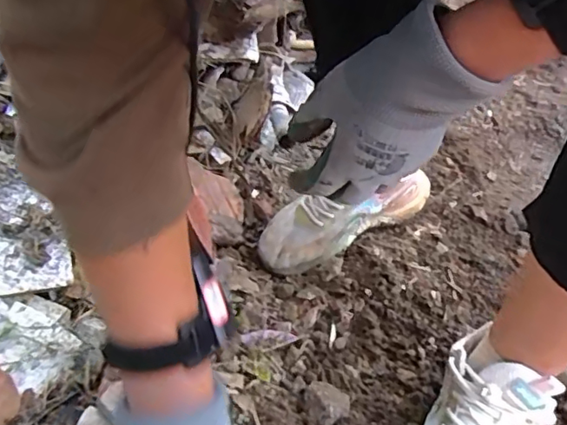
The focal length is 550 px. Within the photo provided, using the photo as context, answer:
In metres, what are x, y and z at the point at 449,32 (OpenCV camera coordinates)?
(0.096, -0.106, 0.312)

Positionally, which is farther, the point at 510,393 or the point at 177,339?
the point at 510,393

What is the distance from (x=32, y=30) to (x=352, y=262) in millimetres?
537

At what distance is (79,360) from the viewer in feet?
1.895

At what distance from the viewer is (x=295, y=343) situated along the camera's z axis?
0.664m

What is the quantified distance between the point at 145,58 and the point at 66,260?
1.235ft

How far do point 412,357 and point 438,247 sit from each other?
156 millimetres

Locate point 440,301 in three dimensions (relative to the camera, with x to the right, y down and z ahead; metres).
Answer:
(0.191, 0.102, 0.712)

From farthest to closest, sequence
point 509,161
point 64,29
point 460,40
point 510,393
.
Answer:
point 509,161 > point 510,393 > point 460,40 > point 64,29

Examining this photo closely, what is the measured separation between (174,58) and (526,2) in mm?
194

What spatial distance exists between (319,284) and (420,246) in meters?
0.147

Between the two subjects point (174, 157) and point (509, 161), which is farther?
point (509, 161)

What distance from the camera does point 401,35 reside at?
326mm

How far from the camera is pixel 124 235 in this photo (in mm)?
328

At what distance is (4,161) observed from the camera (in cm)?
58.8

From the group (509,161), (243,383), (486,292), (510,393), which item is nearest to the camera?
(510,393)

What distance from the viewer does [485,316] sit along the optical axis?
71.2 centimetres

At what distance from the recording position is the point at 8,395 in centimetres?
52.9

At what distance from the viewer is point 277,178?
0.865 metres

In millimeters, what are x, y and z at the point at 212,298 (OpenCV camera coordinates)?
(-55, 61, 422)

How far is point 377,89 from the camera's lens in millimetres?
339

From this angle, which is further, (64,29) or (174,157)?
(174,157)

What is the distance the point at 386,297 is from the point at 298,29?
56.8cm
